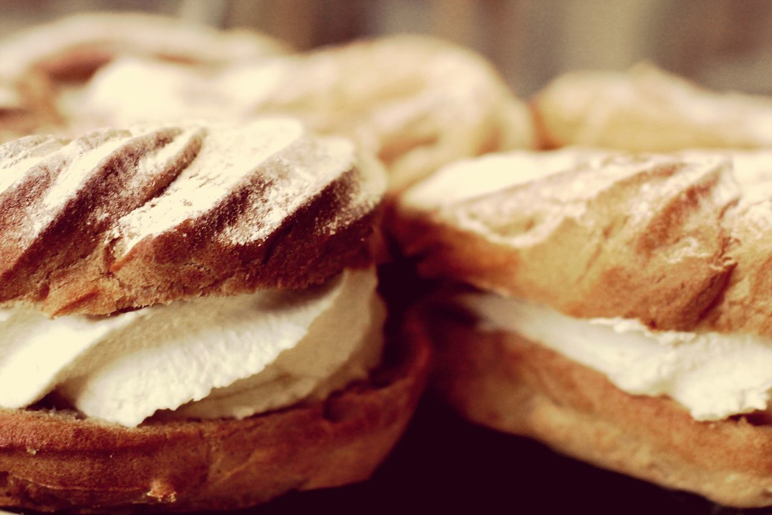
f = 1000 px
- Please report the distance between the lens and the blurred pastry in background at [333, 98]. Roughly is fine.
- 20 cm
